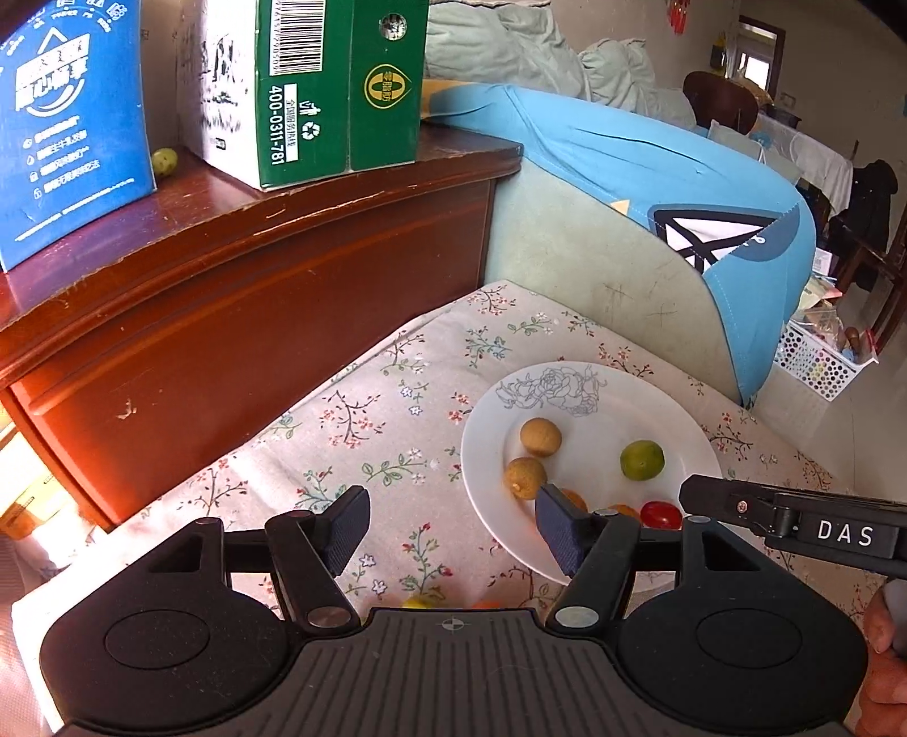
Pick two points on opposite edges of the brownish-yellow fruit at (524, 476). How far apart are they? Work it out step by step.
True size ≈ 2.7 cm
Edges: (513, 493), (536, 459)
Apparent size = √((536 − 513)² + (493 − 459)²) = 41 px
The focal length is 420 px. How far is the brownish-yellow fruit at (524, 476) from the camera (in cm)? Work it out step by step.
Distance from the camera = focal length × true size ÷ apparent size = 420 × 2.7 ÷ 41 = 27.7 cm
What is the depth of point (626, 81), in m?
0.777
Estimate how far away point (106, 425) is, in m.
0.196
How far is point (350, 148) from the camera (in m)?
0.220
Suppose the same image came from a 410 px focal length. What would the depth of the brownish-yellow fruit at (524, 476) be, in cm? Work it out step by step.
Distance from the camera = focal length × true size ÷ apparent size = 410 × 2.7 ÷ 41 = 27.0 cm
